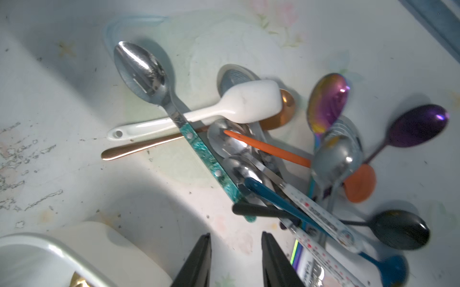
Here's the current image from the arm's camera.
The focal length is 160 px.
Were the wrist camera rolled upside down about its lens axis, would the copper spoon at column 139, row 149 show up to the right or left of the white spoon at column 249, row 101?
right
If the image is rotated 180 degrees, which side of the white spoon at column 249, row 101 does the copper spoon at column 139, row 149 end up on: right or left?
right
